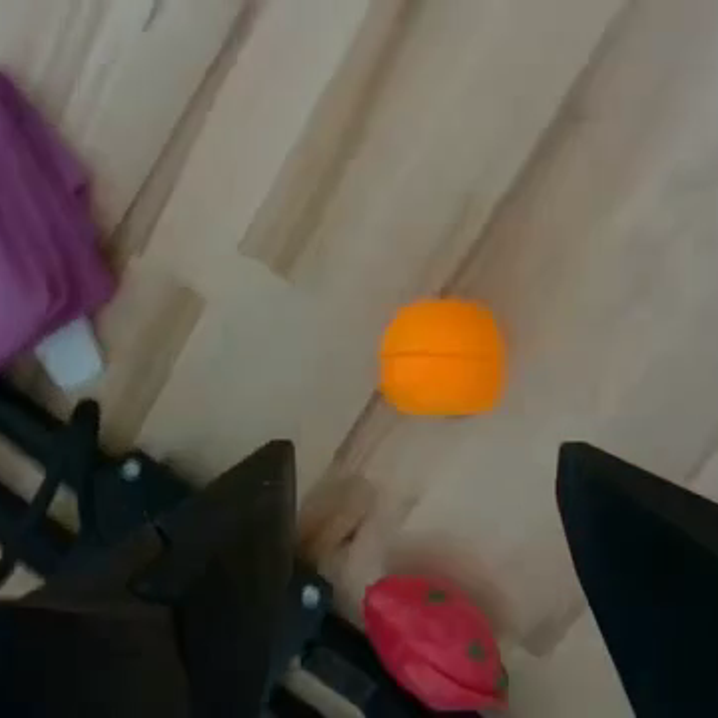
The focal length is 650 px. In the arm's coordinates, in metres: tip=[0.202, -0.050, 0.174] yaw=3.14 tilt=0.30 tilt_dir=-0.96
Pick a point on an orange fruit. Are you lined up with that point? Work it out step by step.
Orange fruit: pixel (439, 358)
Spot straight below the gripper: (464, 377)
Gap right in the image ≈ -0.009 m
Gap up in the image ≈ 0.008 m
Image right, in the arm's axes = (cos(yaw), sin(yaw)) = (cos(3.14), sin(3.14)) = (-1.000, 0.002)
Image up, in the arm's axes = (-sin(yaw), cos(yaw)) = (-0.002, -1.000)
Move = gap right × image right + gap up × image up = -0.009 × (-1.000, 0.002) + 0.008 × (-0.002, -1.000) = (0.009, -0.008) m
Target = tip + move = (0.202, -0.050) + (0.009, -0.008) = (0.211, -0.058) m
Distance to move = √(0.009² + (-0.008)²) = 0.012 m
Lined up (within 0.02 m)? 0.012 < 0.02, so yes
